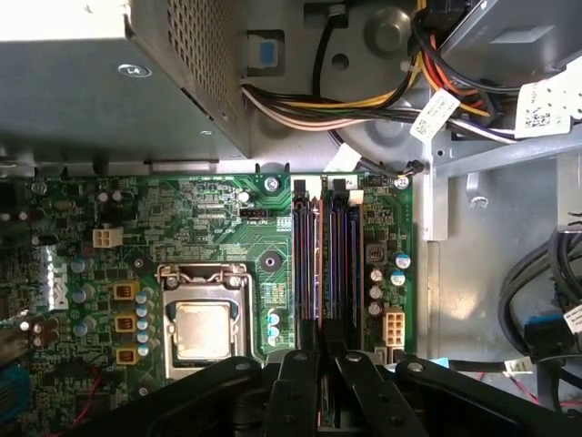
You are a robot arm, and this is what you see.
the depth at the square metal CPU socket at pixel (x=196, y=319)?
About 20.0 cm.
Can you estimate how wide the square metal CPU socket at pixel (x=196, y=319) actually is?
About 3.1 cm.
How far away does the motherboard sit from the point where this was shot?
About 20.3 cm.
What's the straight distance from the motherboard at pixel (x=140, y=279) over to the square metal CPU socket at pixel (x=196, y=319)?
About 3.9 cm.
